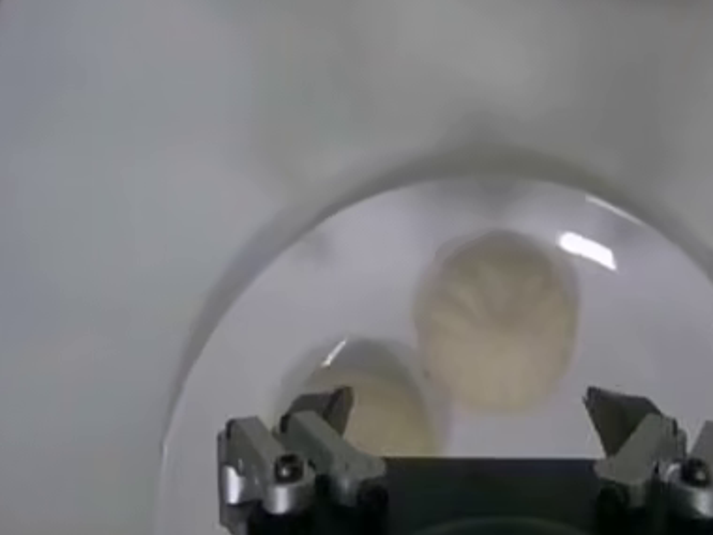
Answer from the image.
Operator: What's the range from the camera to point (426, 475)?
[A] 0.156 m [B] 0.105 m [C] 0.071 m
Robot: [A]
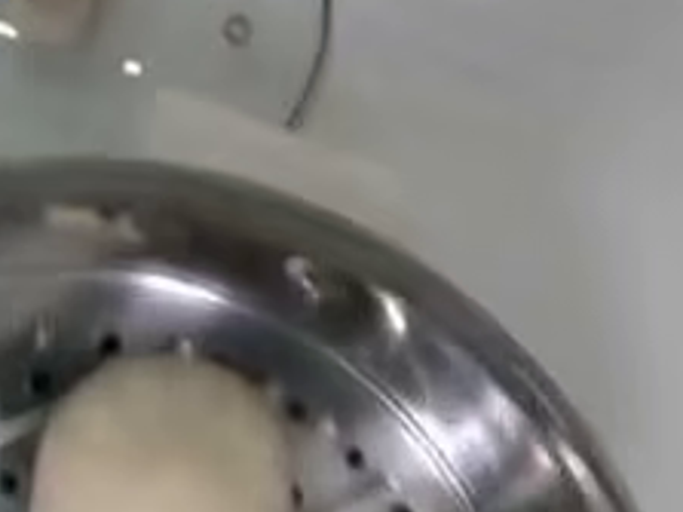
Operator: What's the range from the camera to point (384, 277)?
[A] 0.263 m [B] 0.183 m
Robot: [A]
